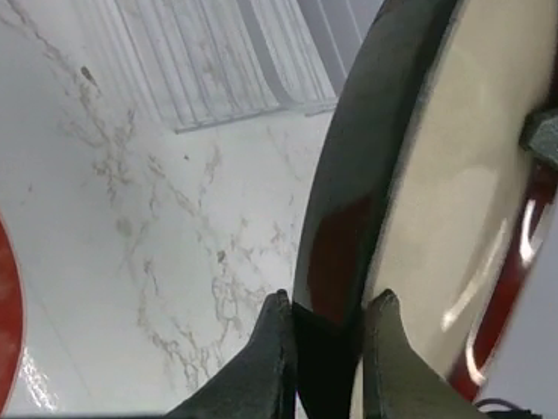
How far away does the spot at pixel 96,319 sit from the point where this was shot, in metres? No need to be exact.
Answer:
Depth: 0.36m.
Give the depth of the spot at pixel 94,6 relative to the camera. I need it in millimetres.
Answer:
I'd say 441mm.
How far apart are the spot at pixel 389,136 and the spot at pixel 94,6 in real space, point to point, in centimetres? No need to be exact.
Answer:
They're about 39cm apart.
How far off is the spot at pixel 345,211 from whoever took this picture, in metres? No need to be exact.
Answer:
I'd say 0.11m.
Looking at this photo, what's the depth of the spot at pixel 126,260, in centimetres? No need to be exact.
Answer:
I'd estimate 39cm.
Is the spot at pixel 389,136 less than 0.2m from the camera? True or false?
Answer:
true
